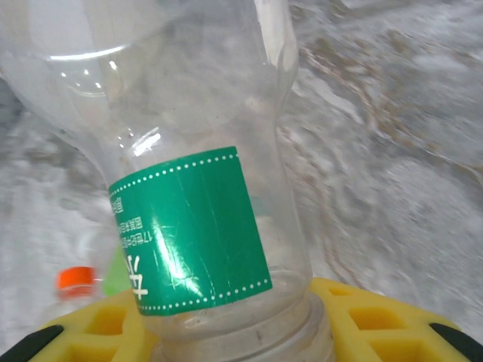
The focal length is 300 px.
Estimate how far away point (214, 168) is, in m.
0.06
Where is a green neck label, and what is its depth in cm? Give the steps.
Location: (189, 226)
Edge pixels: (169, 161), (208, 308)
Apparent size = sqrt((208 - 169)^2 + (308 - 161)^2) = 152 px
Real size ≈ 3.0 cm
Distance from the camera = focal length * real size / apparent size = 300 * 3.0 / 152 = 5.9 cm
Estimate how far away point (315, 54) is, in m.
0.29
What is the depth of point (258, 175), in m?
0.07
